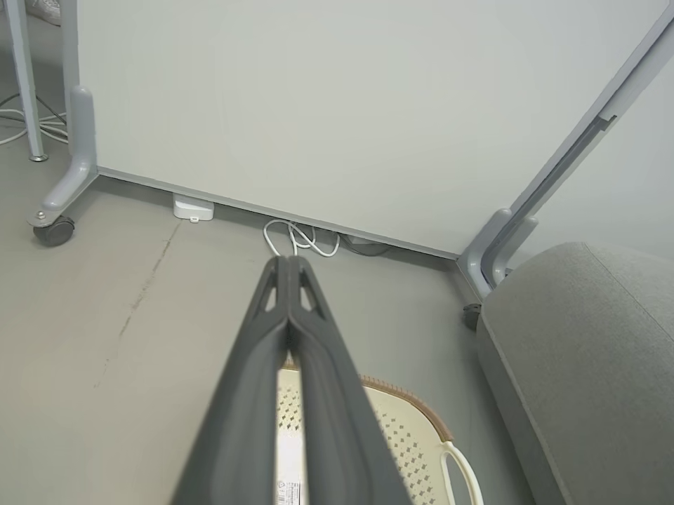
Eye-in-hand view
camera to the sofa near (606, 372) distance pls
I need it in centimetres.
47.3cm
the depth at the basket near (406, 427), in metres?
0.467m
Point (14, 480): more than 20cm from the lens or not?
Yes
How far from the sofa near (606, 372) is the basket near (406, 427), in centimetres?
26.7cm
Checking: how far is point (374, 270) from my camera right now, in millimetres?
886mm
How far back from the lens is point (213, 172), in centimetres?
71.1cm
